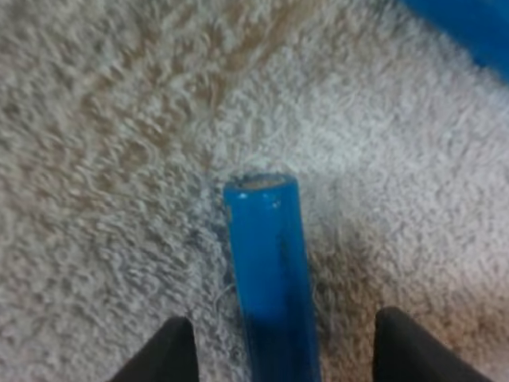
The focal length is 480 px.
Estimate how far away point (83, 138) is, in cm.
11.9
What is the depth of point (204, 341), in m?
0.13
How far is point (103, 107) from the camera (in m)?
0.12
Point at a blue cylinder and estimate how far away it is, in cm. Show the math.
Position in the image: (262, 202)
Edges: (236, 284), (307, 275)
Size in pixels = √((307 - 236)² + (284 - 275)²) = 72 px
True size ≈ 1.7 cm
Depth = focal length × true size / size in pixels = 480 × 1.7 / 72 = 11.3 cm
